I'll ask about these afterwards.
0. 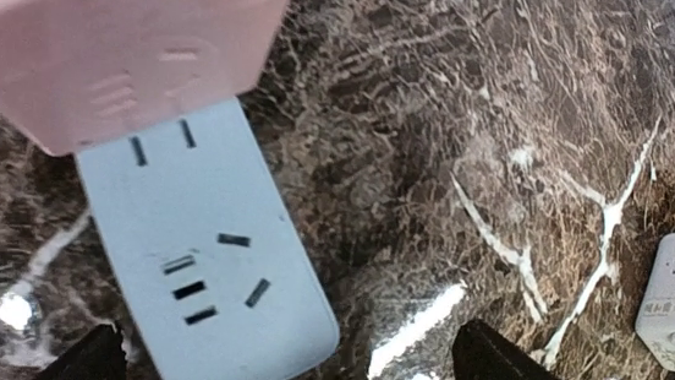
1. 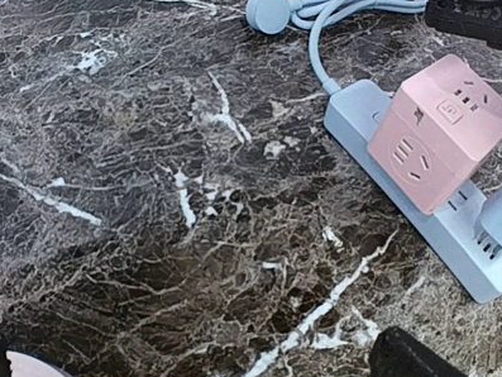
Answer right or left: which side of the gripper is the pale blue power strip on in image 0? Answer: left
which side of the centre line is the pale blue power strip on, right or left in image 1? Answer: right
